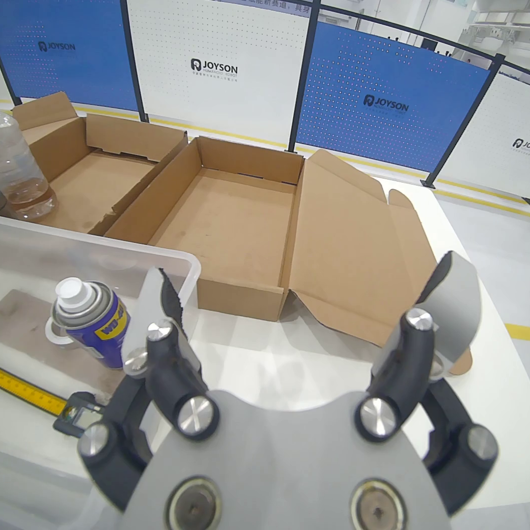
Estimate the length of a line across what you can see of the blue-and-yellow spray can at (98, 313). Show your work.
Real size ≈ 4.6 cm
Endpoints: (77, 342), (115, 293)
Size in the image = √((115 - 77)² + (342 - 293)²) = 62 px
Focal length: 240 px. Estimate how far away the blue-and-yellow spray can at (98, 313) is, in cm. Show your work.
Depth = focal length × real size / size in the image = 240 × 4.6 / 62 = 17.8 cm
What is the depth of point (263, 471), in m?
0.050
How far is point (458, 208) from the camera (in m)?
2.156
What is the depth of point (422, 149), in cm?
224.3
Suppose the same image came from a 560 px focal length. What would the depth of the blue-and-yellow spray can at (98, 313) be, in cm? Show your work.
Depth = focal length × real size / size in the image = 560 × 4.6 / 62 = 41.5 cm
